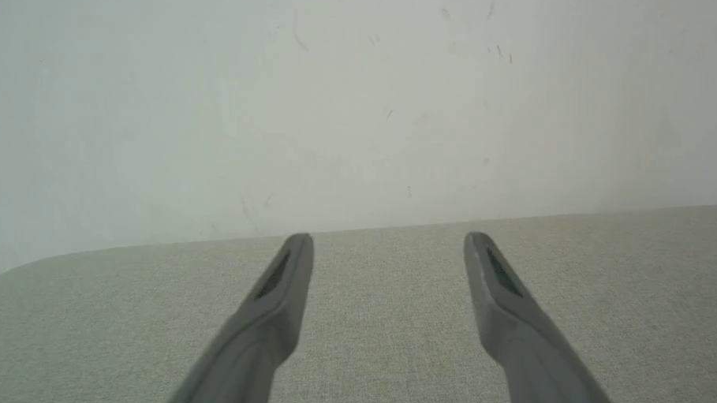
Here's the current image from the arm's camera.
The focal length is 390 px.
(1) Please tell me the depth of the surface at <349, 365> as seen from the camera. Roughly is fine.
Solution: 11 inches
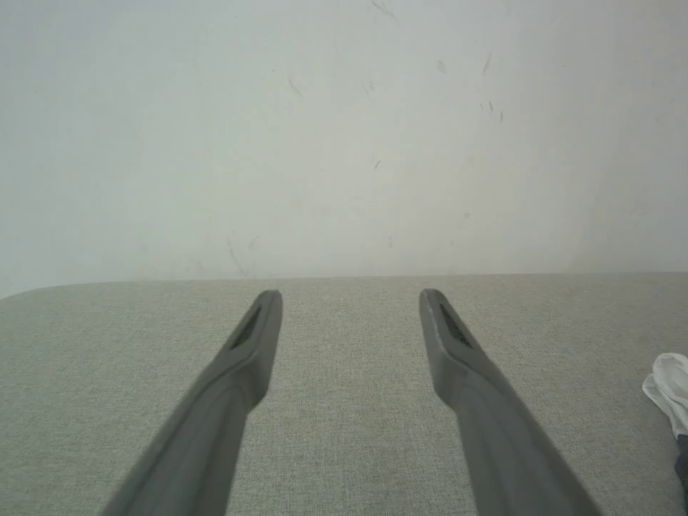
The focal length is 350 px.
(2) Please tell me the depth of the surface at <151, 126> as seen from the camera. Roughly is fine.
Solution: 19 inches
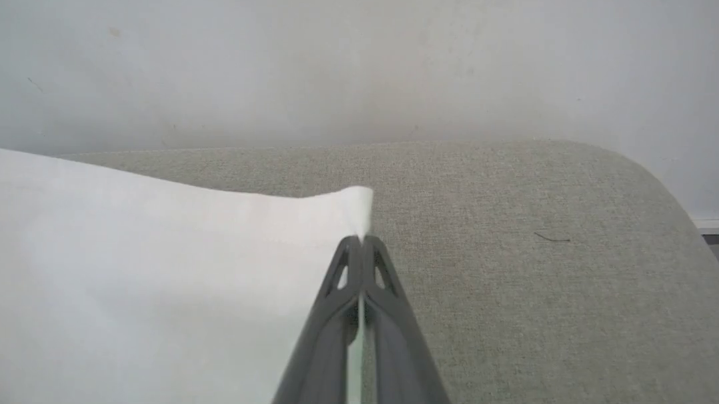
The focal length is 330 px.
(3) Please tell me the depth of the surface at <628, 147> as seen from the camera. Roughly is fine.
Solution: 15 inches
